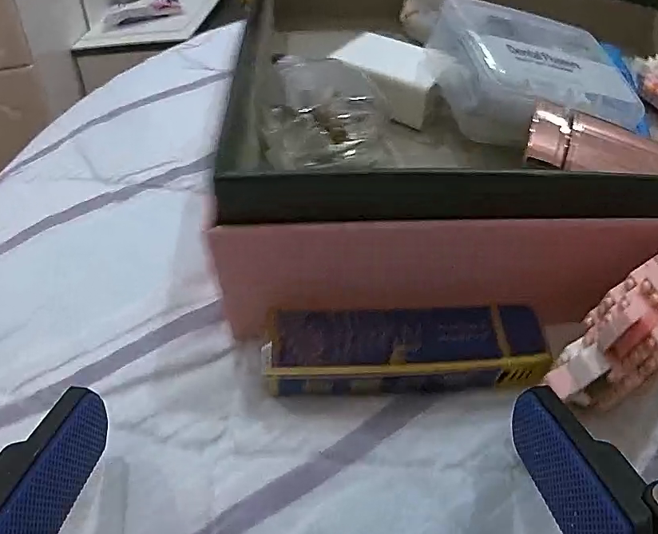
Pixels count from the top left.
Operator: Let me know how far beyond the surface at x=584, y=120 the surface at x=211, y=140 sits along the viewing direction. Use millimeters. Roughly is fine. Leave out the unit.
Robot: 67
Operator: What is the direct line distance between the surface at x=126, y=148 and the surface at x=608, y=411 (millimeters)? Roughly is fine. Leave out the unit.
Robot: 212
Operator: Work out how far the surface at x=253, y=43 is from the surface at x=584, y=120. Use millimeters. Roughly is fine. Leave out the unit.
Robot: 122
Operator: Would you say the surface at x=126, y=148 or the surface at x=527, y=283 is farther from the camera?
Robot: surface at x=126, y=148
Operator: Let me check the distance from the surface at x=527, y=283 to the surface at x=211, y=140. Use millimeters. Roughly is fine. Leave out the unit.
Robot: 143
Operator: From this vantage point, how far off is the surface at x=534, y=280 (millimeters)? Roughly is fine. Leave out the unit.
Robot: 129
